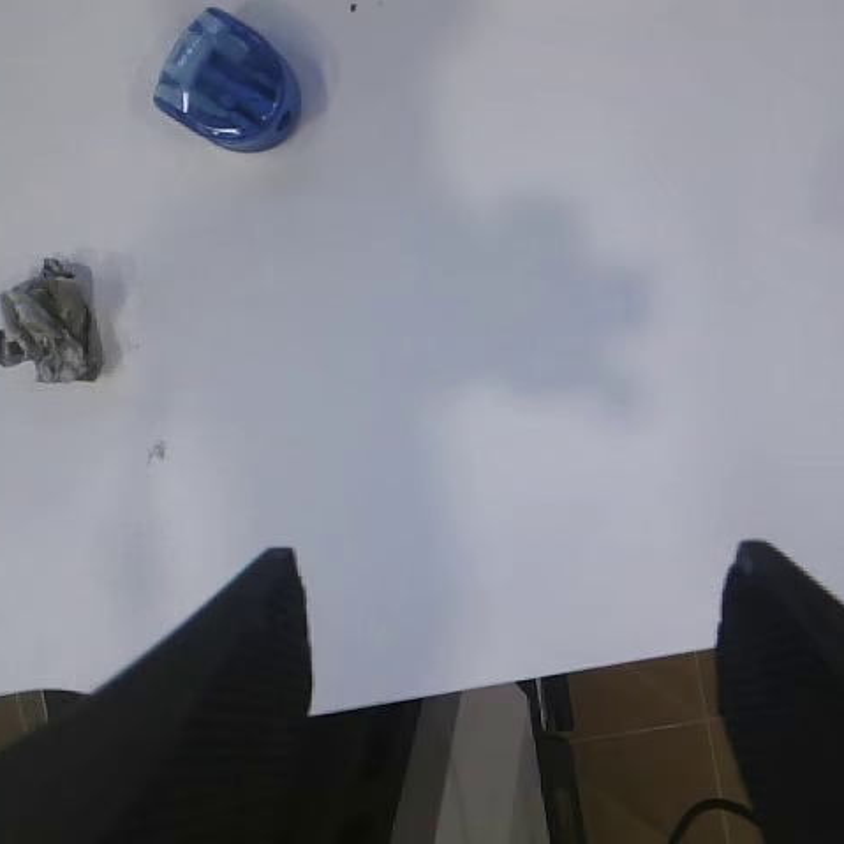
Question: Was the camera aimed too far left to have the paper ball centred?
Answer: no

Question: Was the camera aimed too far left to have the blue sharpener centred?
Answer: no

Question: Which direction, right or left, do you sweep the blue sharpener to get it farther from the gripper, as the camera sees it?
Answer: left

Question: Working up from the photo's lower edge, would the blue sharpener be met later than the paper ball?
Answer: yes

